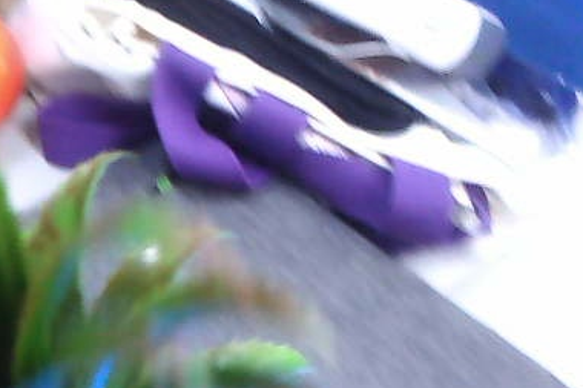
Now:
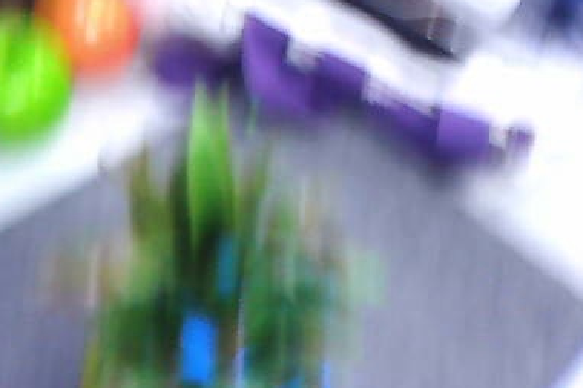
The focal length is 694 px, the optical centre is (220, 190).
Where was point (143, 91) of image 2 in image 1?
[28, 149]
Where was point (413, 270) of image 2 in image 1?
[373, 362]
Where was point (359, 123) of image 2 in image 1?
[296, 180]
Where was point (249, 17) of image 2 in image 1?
[161, 48]
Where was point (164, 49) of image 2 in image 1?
[57, 91]
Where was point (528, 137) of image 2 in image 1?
[489, 196]
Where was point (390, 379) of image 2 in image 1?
out of view
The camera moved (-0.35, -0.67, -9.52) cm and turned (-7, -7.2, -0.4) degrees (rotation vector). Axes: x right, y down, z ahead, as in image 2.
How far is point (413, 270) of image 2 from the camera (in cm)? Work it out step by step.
In image 1: (373, 362)
Lens distortion: small
With the camera's turn undone = (373, 362) rotated by (7, 7.2, 0.4) degrees = (462, 280)
Parallax in x = 462 − 413 = 49 px
Pixels from centre = 462 − 220 = 242 px
Depth = (focal length × move right − pixels from centre × move ahead) ÷ parallax = (694 × (-0.35) − 242 × (-9.52)) ÷ 49 = (-242.9 − (-2303.84)) ÷ 49 = 2060.94 ÷ 49 = 42.1 cm
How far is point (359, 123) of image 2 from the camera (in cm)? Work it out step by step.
In image 1: (296, 180)
Lens distortion: small
With the camera's turn undone = (296, 180) rotated by (7, 7.2, 0.4) degrees = (388, 94)
Parallax in x = 388 − 359 = 29 px
Pixels from centre = 388 − 220 = 168 px
Depth = (focal length × move right − pixels from centre × move ahead) ÷ parallax = (694 × (-0.35) − 168 × (-9.52)) ÷ 29 = (-242.9 − (-1599.36)) ÷ 29 = 1356.46 ÷ 29 = 46.8 cm
